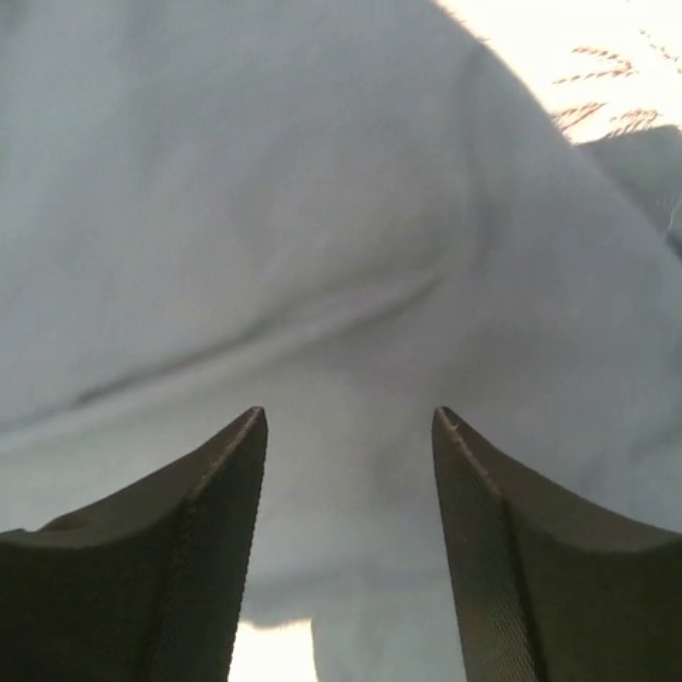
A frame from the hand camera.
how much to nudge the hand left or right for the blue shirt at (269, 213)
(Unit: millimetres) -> From here, 32 mm to the left.
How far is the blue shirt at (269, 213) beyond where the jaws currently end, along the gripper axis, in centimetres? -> About 10.1 cm, forward only.
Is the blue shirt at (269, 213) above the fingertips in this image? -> Yes.
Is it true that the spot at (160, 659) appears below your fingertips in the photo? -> Yes.
